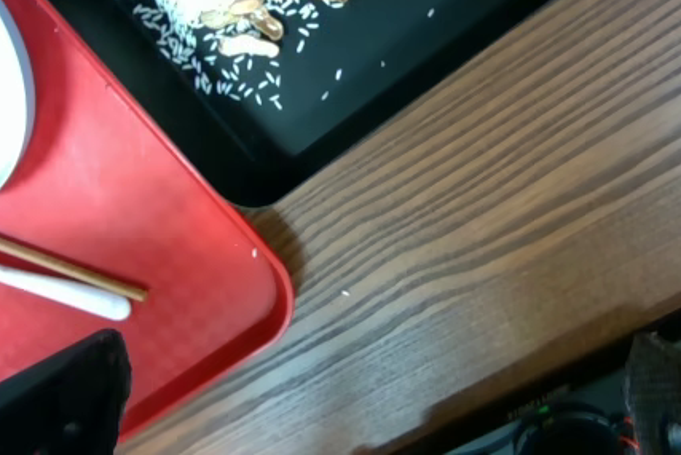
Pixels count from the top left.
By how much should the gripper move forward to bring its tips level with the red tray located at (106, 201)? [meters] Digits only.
0.221
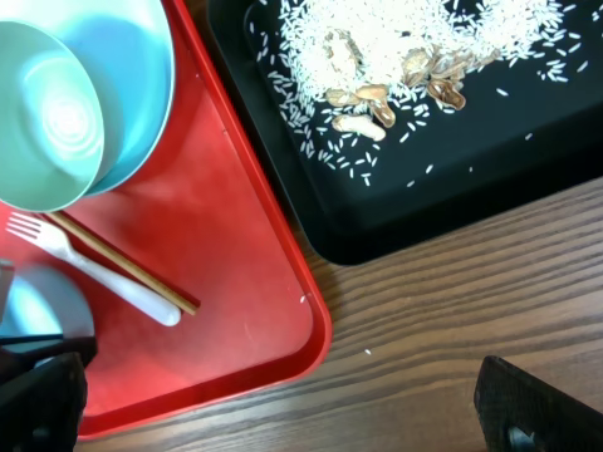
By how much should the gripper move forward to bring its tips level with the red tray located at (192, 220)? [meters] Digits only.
0.210
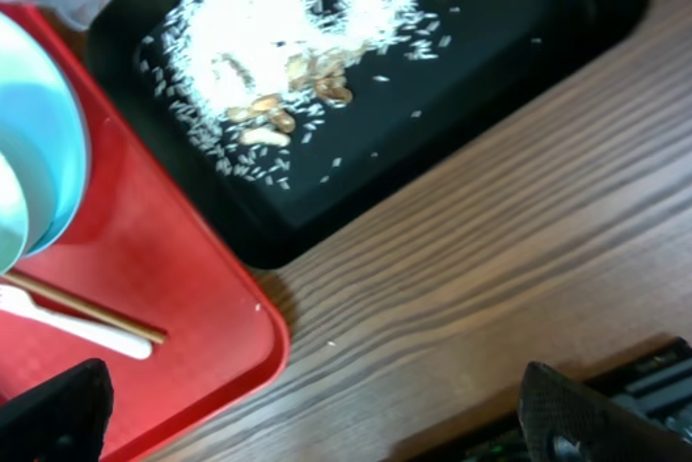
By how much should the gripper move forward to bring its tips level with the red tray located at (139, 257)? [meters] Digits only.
0.220
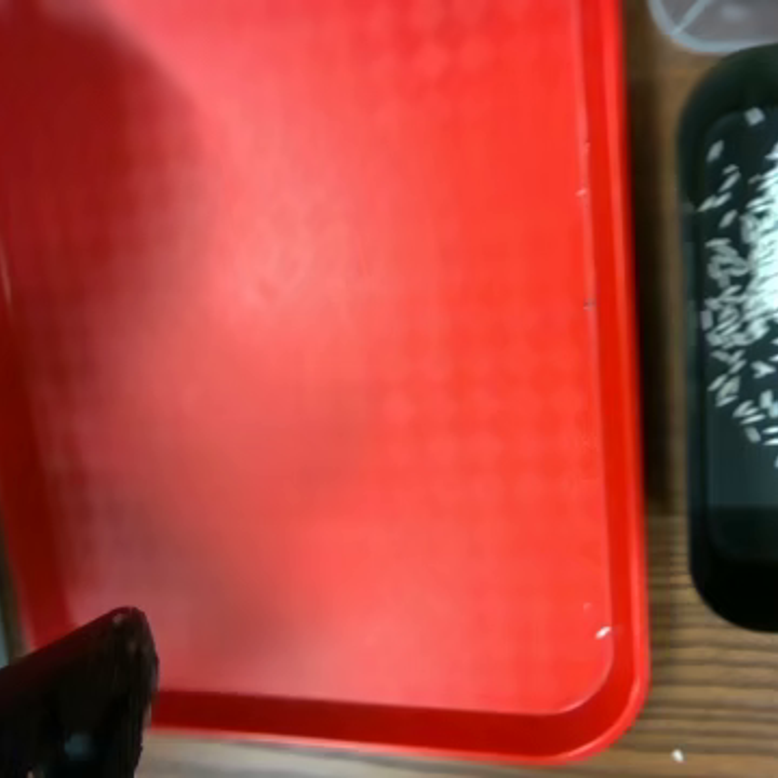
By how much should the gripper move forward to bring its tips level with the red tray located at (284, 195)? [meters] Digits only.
0.223
